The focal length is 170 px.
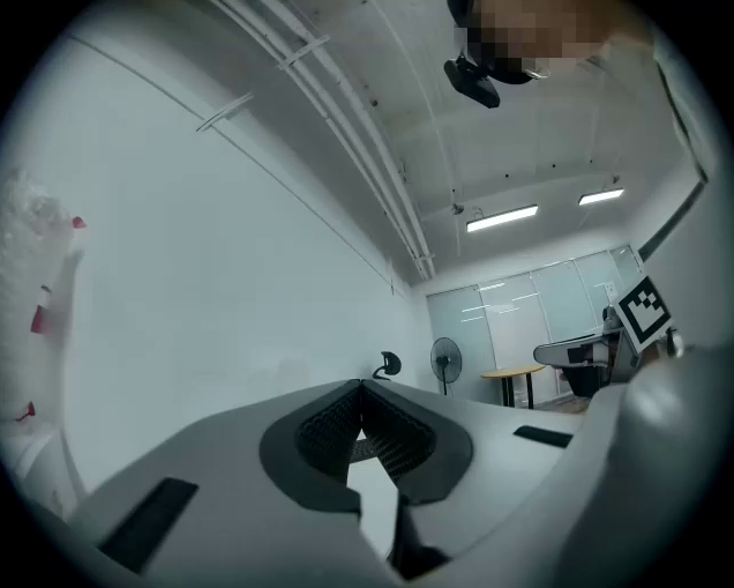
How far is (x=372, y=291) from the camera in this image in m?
1.895

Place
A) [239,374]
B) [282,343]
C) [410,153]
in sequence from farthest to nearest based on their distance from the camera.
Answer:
[410,153], [282,343], [239,374]

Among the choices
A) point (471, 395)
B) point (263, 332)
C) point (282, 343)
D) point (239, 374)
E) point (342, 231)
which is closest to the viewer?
point (239, 374)

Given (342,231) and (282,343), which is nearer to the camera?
(282,343)

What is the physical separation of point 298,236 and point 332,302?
502 millimetres

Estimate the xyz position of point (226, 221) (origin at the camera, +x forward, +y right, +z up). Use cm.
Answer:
(61.7, -62.3, 32.3)

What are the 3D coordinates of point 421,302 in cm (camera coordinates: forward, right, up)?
(370.7, 119.9, -17.8)

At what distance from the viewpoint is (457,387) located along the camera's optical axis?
109.27 inches

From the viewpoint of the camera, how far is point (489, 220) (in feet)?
7.408

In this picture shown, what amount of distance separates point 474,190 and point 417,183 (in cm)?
114.5

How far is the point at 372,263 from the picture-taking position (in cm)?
208.9

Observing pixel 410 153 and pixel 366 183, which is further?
pixel 366 183

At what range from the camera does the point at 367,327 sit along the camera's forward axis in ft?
5.268

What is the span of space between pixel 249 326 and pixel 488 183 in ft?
13.254

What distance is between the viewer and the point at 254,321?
0.673m

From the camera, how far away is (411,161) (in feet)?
7.647

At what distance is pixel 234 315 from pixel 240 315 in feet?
0.084

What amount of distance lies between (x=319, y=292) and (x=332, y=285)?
0.564 ft

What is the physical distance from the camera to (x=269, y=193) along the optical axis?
0.860 metres

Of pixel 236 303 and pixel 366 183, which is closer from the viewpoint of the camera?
pixel 236 303

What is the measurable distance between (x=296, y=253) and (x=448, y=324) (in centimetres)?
324.5

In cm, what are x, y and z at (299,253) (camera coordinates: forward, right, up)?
(101.8, -41.6, 24.9)

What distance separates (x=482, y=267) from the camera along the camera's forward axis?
3.366 meters
